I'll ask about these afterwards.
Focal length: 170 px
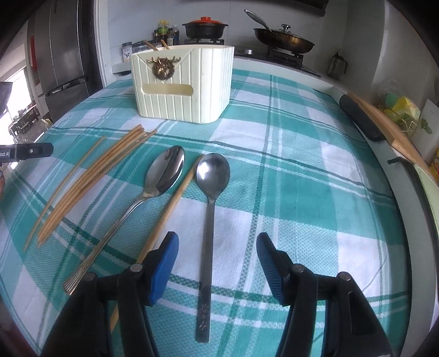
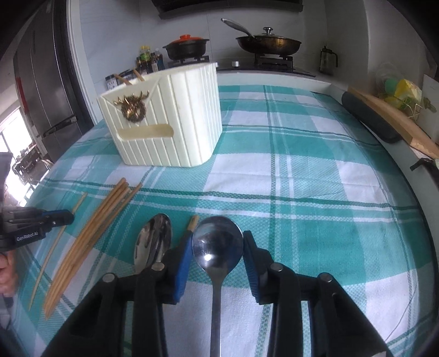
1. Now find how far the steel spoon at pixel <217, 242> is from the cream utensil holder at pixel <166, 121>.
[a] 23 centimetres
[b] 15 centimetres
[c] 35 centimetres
b
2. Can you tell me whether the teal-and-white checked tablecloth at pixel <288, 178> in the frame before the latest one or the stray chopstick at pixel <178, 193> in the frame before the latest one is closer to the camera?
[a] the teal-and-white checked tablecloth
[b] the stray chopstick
b
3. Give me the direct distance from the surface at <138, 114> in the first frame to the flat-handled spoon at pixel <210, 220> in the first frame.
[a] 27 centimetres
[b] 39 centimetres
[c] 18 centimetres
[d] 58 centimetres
a
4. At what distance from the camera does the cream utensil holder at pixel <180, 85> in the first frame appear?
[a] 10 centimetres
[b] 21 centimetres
b
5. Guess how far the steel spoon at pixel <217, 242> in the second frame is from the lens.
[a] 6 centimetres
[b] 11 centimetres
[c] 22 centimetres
b
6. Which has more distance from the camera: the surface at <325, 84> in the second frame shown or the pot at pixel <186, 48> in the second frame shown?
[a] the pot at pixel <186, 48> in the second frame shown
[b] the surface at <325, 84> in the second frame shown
a
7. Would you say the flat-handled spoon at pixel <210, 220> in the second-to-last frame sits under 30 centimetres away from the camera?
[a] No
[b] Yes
b
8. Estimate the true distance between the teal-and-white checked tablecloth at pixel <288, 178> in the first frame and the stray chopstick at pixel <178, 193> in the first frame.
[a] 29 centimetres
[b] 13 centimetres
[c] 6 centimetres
b
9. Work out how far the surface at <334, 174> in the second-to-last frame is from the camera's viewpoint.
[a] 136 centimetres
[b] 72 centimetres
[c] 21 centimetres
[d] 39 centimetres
c
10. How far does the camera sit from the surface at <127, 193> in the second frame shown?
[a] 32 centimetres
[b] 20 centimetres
b
